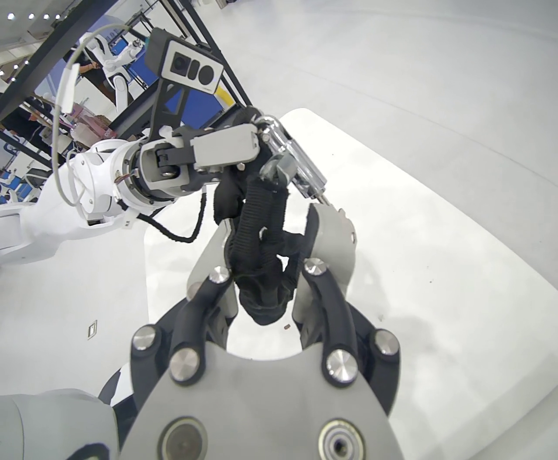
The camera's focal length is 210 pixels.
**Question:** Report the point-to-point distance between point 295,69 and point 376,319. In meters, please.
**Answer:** around 2.44 m

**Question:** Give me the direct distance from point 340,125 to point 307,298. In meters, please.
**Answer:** around 1.55 m

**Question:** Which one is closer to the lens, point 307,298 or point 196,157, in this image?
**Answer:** point 307,298

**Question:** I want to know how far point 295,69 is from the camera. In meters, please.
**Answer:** around 2.06 m

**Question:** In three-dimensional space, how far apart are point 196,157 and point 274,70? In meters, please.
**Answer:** around 2.64 m

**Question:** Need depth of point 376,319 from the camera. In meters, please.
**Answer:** around 0.27 m

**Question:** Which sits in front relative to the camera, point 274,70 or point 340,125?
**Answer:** point 340,125

